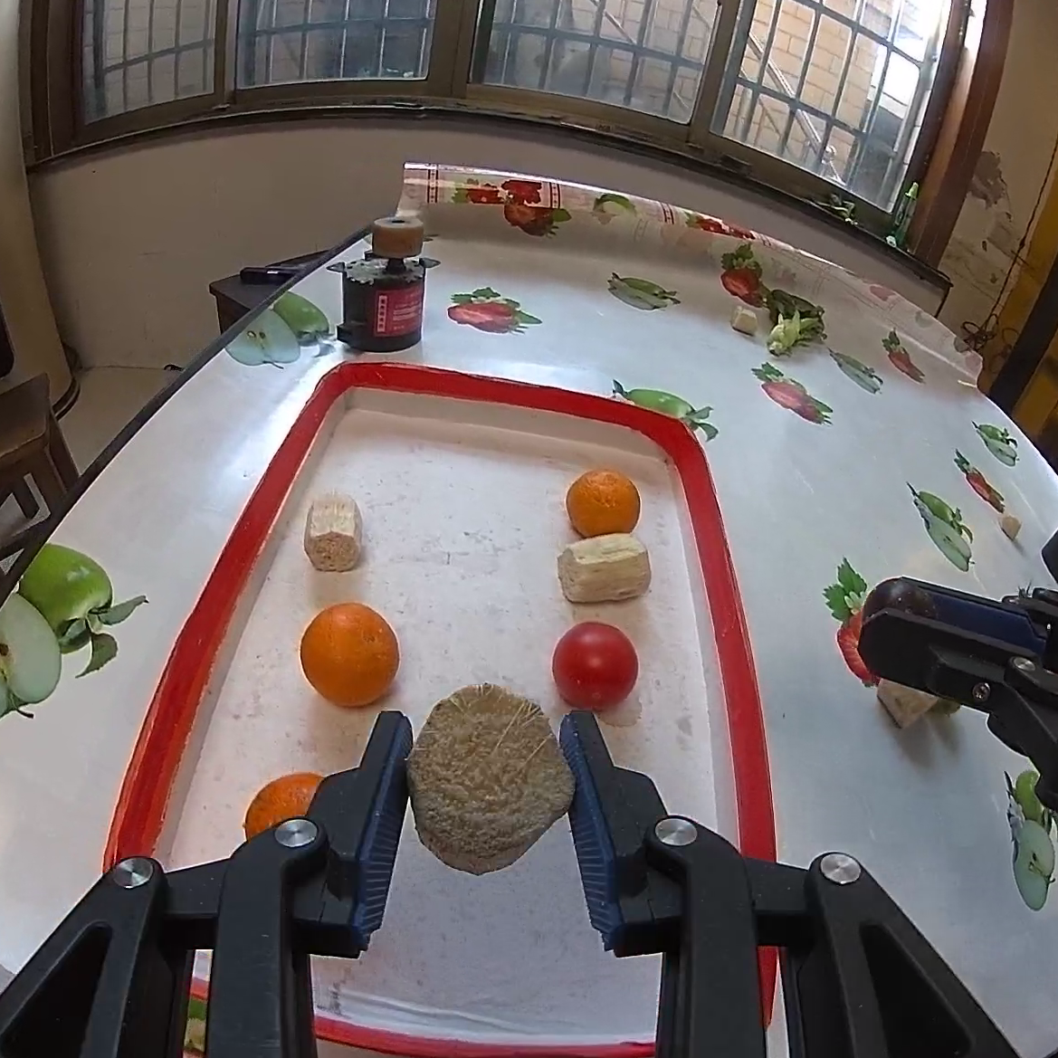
[request] Thinking about the red-rimmed tray at [398, 395], would the orange at [347, 644] need to go farther away from the camera or closer to the camera to end up in the same spot? Answer in JSON.
[reply] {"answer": "farther"}
[request] Is the orange at [347, 644] less broad than 19 mm? Answer in JSON.
[reply] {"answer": false}
[request] Up or down in the image: which way must the red-rimmed tray at [398, 395] move to reach the orange at [347, 644]? Answer in JSON.
[reply] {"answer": "down"}
[request] To be centred horizontally in the shot, must the orange at [347, 644] move to the right or to the left? Answer in JSON.
[reply] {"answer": "right"}
